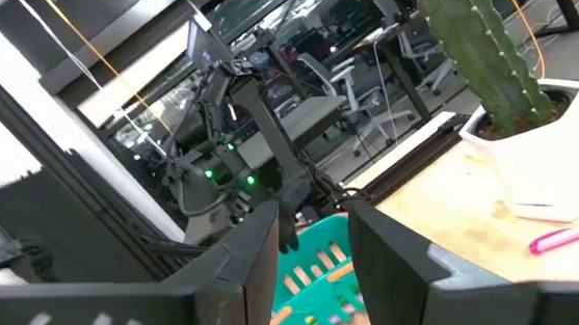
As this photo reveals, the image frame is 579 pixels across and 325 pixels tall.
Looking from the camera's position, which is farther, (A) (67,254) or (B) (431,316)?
(A) (67,254)

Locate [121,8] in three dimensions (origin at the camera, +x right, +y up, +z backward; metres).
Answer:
(-1.687, 1.541, -3.304)

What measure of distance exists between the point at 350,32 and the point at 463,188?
3.382 m

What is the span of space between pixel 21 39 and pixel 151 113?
4.660ft

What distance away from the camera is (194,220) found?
1.378 meters

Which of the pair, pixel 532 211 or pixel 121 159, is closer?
pixel 532 211

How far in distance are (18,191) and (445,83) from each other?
4.149 m

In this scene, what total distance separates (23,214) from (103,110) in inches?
49.18

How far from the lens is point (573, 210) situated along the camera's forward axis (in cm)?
41.9

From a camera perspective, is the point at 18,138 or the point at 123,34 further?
the point at 123,34

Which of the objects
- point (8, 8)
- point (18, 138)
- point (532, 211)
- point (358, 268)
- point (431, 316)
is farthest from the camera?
point (8, 8)

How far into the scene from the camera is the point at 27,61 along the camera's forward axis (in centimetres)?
333.2

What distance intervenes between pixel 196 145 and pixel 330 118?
730 mm

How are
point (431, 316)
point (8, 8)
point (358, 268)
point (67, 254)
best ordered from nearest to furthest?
1. point (431, 316)
2. point (358, 268)
3. point (67, 254)
4. point (8, 8)

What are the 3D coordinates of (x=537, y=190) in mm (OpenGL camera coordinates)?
(313, -35, -426)

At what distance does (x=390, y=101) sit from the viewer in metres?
3.523

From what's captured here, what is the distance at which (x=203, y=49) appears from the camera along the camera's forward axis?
4.096 feet

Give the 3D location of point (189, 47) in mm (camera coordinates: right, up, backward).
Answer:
(-417, 482, -1393)

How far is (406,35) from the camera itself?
3.352m

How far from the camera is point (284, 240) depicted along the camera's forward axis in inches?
22.04

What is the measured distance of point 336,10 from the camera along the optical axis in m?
3.611

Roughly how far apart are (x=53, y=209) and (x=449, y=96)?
12.323ft

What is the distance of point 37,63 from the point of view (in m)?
3.330
